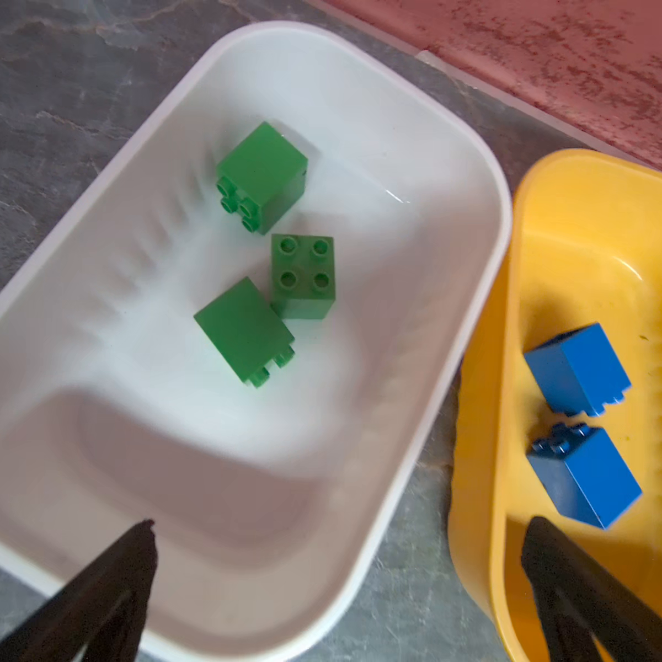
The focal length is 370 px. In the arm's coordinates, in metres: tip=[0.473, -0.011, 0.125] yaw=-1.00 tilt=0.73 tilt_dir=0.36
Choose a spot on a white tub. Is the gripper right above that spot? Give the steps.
White tub: pixel (96, 423)
Where the gripper would land: (299, 483)
Offset right in the image ≈ -0.102 m
Offset up in the image ≈ 0.030 m
Image right, in the arm's axes = (cos(yaw), sin(yaw)) = (cos(-1.00), sin(-1.00)) = (0.540, -0.841)
Image up, in the arm's axes = (-sin(yaw), cos(yaw)) = (0.841, 0.540)
Move = offset right * image right + offset up * image up = -0.102 * (0.540, -0.841) + 0.030 * (0.841, 0.540) = (-0.030, 0.102) m
Target = tip + move = (0.473, -0.011) + (-0.030, 0.102) = (0.443, 0.091) m
Length of the move = sqrt((-0.030)^2 + 0.102^2) = 0.106 m
Lined up (within 0.02 m)? 0.106 >= 0.02, so no
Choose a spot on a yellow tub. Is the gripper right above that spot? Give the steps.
Yellow tub: pixel (633, 251)
Where the gripper would land: (299, 483)
Offset right in the image ≈ 0.225 m
Offset up in the image ≈ 0.135 m
Image right, in the arm's axes = (cos(yaw), sin(yaw)) = (cos(-1.00), sin(-1.00)) = (0.540, -0.841)
Image up, in the arm's axes = (-sin(yaw), cos(yaw)) = (0.841, 0.540)
Move = offset right * image right + offset up * image up = 0.225 * (0.540, -0.841) + 0.135 * (0.841, 0.540) = (0.235, -0.116) m
Target = tip + move = (0.473, -0.011) + (0.235, -0.116) = (0.708, -0.127) m
Length of the move = sqrt(0.235^2 + (-0.116)^2) = 0.262 m
Lined up (within 0.02 m)? 0.262 >= 0.02, so no
